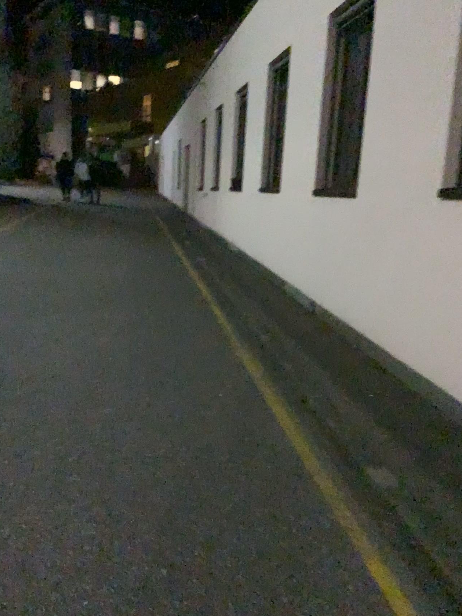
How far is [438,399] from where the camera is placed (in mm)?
3603

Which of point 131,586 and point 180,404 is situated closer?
point 131,586

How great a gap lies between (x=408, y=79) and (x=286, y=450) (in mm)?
2800

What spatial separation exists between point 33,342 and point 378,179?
290cm

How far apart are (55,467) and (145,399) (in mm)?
919

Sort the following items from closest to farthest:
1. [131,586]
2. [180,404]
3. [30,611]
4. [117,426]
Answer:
[30,611], [131,586], [117,426], [180,404]

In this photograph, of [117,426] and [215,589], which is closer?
[215,589]

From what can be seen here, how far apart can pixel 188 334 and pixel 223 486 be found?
7.68ft

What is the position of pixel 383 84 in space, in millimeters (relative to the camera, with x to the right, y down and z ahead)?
(1199, -1754, 4514)

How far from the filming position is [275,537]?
227 cm

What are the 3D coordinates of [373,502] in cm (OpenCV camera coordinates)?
(63, 87, 257)

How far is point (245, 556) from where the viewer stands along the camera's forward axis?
2.14 metres

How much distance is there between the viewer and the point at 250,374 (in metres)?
4.07

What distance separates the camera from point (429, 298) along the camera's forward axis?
3717mm

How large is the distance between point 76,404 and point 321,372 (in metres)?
1.76

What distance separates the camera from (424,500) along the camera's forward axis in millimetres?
2587

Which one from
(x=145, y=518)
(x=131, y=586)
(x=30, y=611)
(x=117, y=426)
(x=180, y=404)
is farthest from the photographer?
(x=180, y=404)

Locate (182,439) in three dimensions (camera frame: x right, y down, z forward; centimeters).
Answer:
(-25, 69, 302)

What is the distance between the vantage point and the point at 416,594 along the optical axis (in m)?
2.02

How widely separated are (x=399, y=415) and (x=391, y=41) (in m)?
2.87

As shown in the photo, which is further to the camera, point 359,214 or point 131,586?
point 359,214

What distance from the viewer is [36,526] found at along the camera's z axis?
2.19 meters

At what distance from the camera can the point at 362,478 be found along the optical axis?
277 cm
